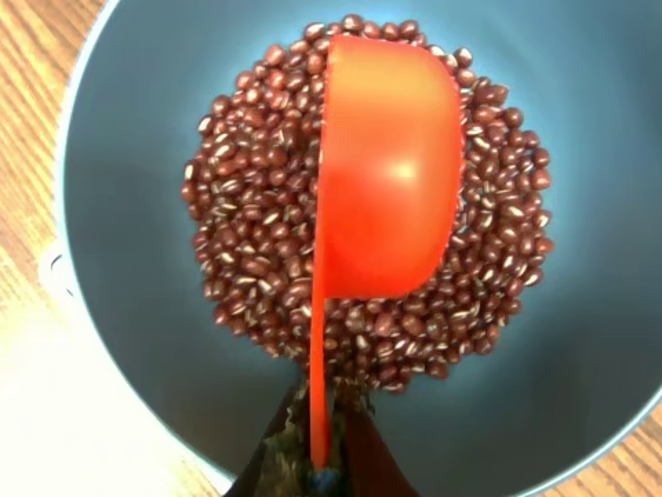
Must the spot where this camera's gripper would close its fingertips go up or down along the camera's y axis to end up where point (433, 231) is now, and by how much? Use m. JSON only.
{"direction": "up", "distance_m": 0.038}

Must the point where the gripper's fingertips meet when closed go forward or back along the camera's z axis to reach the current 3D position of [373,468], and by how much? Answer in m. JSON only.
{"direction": "back", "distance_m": 0.034}

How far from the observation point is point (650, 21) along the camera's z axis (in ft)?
0.374

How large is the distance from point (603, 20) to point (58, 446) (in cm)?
28.0

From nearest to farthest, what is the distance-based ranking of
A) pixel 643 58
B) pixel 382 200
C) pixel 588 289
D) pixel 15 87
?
1. pixel 382 200
2. pixel 643 58
3. pixel 588 289
4. pixel 15 87

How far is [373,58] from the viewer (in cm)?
9.1

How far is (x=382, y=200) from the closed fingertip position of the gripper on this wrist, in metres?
0.045

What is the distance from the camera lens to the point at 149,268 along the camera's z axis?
134 mm

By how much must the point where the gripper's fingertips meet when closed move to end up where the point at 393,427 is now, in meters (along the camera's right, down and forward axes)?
(0.020, 0.023, 0.048)

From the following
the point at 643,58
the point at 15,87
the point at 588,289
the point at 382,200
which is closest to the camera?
the point at 382,200

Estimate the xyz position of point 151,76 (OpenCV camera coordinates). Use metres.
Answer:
(-0.052, -0.050, 0.130)

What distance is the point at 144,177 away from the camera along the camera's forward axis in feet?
0.448

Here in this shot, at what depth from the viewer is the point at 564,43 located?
0.138m

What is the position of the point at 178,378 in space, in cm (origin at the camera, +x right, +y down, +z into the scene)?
(-4.2, 3.6, 12.3)

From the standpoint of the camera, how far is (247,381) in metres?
0.140

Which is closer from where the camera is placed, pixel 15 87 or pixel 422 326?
pixel 422 326

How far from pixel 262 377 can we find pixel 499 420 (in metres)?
0.074

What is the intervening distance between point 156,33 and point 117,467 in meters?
0.198

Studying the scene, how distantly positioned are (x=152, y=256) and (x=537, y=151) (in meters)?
0.137

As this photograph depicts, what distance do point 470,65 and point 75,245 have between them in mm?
143

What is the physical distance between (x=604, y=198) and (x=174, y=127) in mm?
142

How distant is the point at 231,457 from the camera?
0.367ft

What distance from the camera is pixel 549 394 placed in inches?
5.14

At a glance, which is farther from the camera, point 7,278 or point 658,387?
point 7,278

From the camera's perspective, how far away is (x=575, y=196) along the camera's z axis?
0.153 m

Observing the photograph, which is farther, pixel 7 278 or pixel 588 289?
pixel 7 278

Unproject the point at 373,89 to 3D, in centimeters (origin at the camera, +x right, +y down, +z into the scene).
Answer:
(0.8, -3.1, 8.7)
